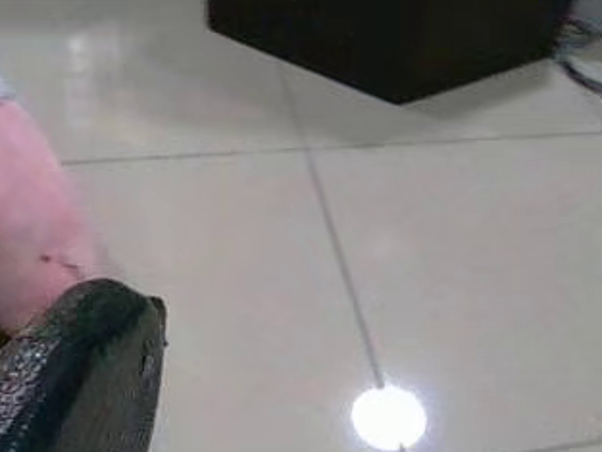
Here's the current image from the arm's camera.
From the camera's viewpoint, the closer of the spot at pixel <49, 385> and the spot at pixel <349, 195> is the spot at pixel <49, 385>.
The distance between the lens and the spot at pixel <24, 252> is 0.782 meters.
In the comparison between the spot at pixel <301, 139> and the spot at pixel <125, 291>, the closer to the camera is the spot at pixel <125, 291>.
